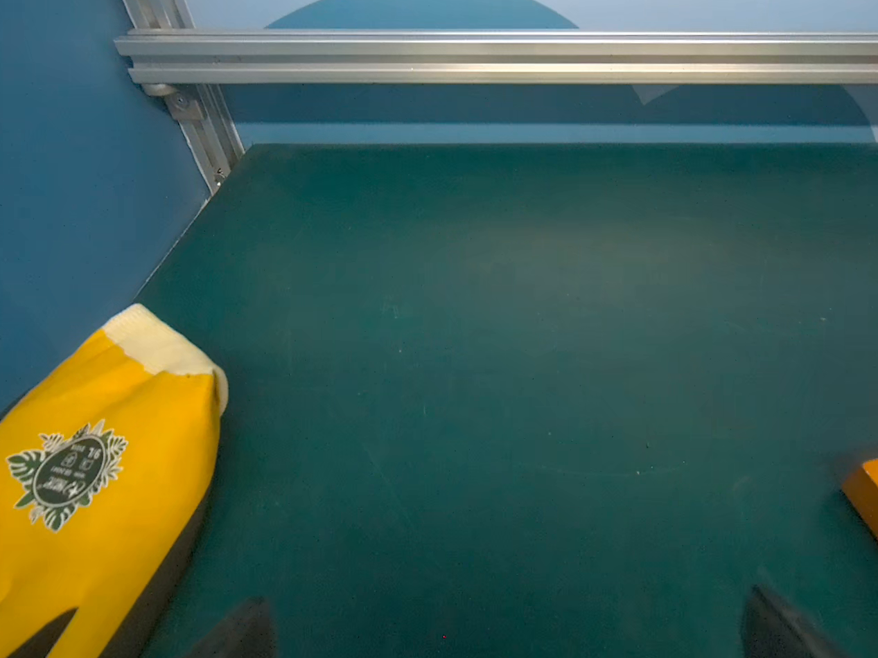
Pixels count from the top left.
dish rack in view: Nope
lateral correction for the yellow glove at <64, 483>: 16.9 cm left
